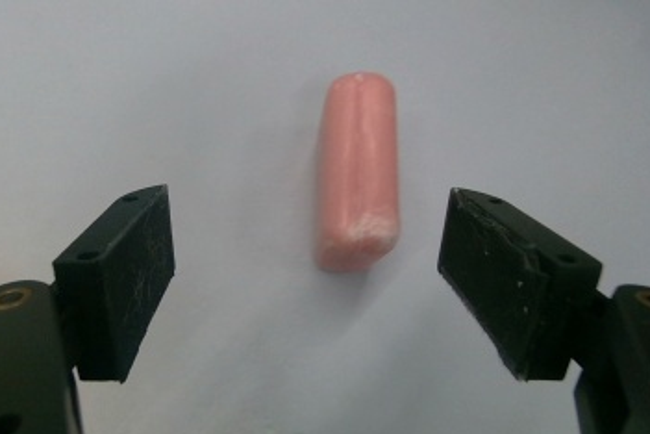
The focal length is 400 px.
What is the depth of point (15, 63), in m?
0.23
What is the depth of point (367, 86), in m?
0.17
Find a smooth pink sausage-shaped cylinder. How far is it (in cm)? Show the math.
Position in the image: (358, 225)
Edges: (319, 172), (397, 172)
Size in pixels = 397 - 319 = 78 px
Actual size ≈ 3.0 cm
Distance = focal length · actual size / size in pixels = 400 · 3.0 / 78 = 15.4 cm
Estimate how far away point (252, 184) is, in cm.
21.1
